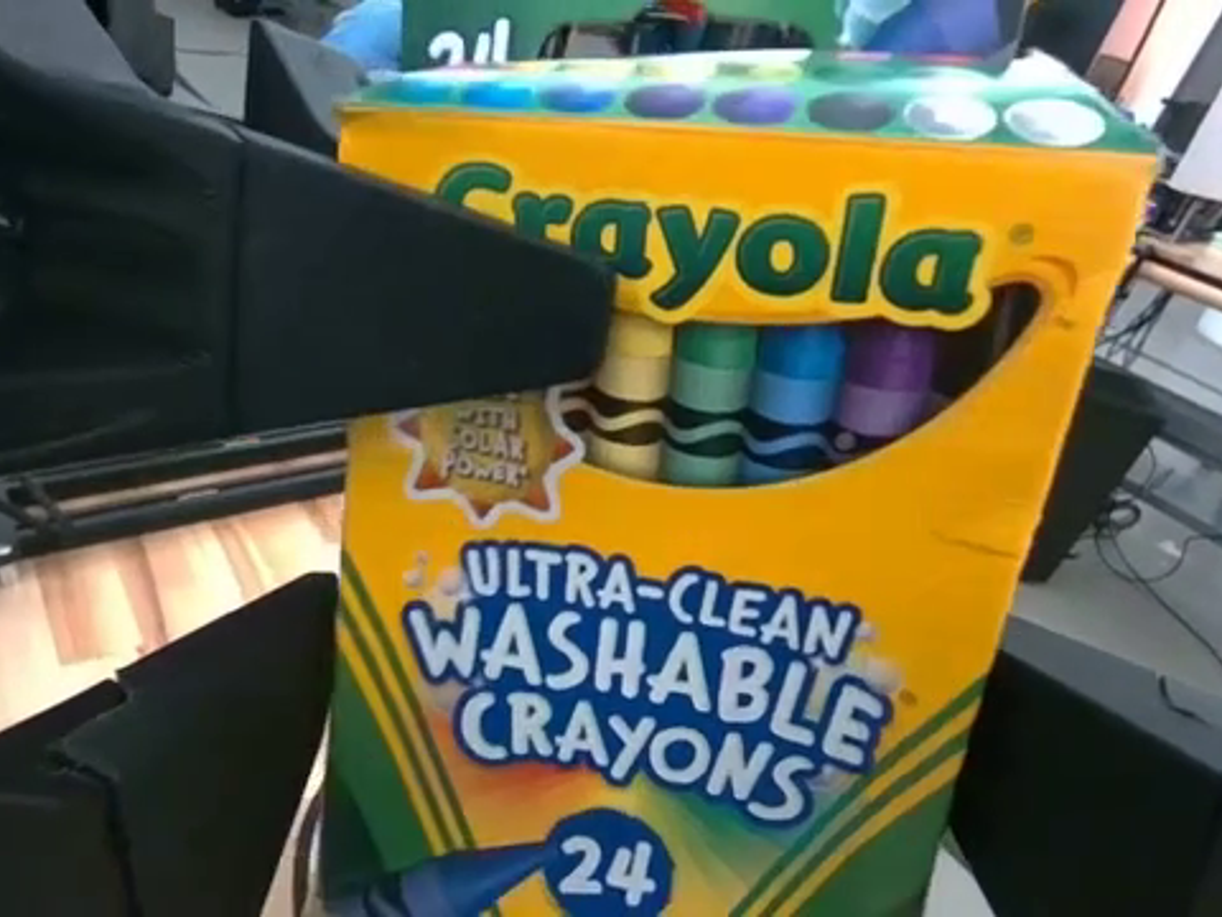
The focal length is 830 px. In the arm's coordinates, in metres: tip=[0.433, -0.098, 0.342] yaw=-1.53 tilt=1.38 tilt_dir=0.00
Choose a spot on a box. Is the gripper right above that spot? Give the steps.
Box: at (683, 559)
Spot straight below the gripper: (617, 605)
Gap right in the picture ≈ 0.000 m
Gap up in the picture ≈ -0.019 m, ignoring height (the point only appears above the landing spot because of the viewpoint)
Picture right, in the arm's axes = (cos(yaw), sin(yaw)) = (cos(-1.53), sin(-1.53)) = (0.041, -0.999)
Picture up, in the arm's axes = (-sin(yaw), cos(yaw)) = (0.999, 0.041)
Move = gap right × picture right + gap up × picture up = 0.000 × (0.041, -0.999) + (-0.019) × (0.999, 0.041) = (-0.019, -0.001) m
Target = tip + move = (0.433, -0.098) + (-0.019, -0.001) = (0.414, -0.099) m
Distance to move = √((-0.019)² + (-0.001)²) = 0.019 m
Lined up (within 0.02 m)? 0.019 < 0.02, so yes
